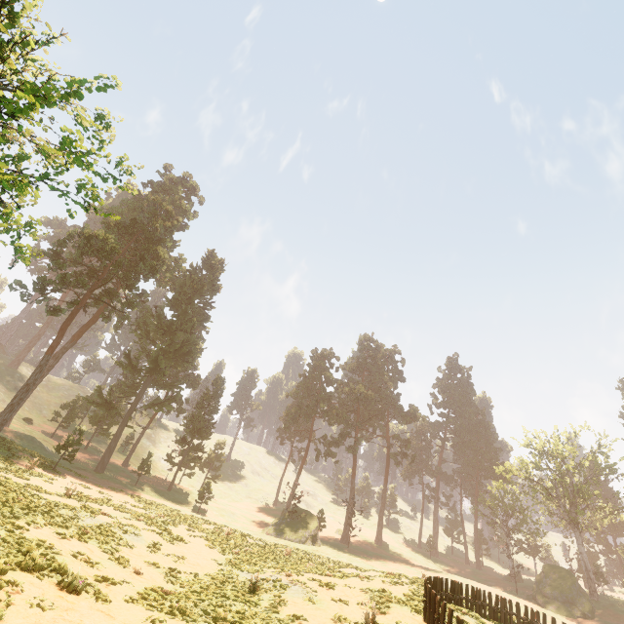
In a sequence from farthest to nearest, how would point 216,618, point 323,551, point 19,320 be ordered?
point 19,320, point 323,551, point 216,618

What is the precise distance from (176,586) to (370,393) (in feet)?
143

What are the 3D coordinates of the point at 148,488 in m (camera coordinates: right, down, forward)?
(-19.61, 21.25, 37.47)

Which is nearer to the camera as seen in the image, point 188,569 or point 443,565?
point 188,569

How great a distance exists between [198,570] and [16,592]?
32.5 ft

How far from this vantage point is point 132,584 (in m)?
11.4

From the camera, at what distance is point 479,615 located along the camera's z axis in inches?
648

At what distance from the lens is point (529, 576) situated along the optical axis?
219ft

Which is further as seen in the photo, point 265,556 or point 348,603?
point 265,556

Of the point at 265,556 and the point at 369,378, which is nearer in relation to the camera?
the point at 265,556

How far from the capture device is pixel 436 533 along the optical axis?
61906 mm

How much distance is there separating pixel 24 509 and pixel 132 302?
24782mm

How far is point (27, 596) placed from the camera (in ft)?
25.2

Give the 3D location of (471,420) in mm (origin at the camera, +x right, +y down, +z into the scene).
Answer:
(35223, 24020, 68938)

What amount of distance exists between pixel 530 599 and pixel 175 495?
4949 centimetres

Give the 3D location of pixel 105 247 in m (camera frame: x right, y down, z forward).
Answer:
(-21.87, -6.88, 33.09)

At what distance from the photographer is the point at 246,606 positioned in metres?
12.4

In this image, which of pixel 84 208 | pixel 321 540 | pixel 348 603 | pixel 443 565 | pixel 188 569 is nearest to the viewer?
pixel 84 208

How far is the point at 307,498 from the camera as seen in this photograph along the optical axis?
74.9m

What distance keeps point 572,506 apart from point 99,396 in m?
68.0

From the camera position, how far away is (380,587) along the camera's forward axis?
15508 millimetres

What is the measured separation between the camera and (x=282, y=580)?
1513cm

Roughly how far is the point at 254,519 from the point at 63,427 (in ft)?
101
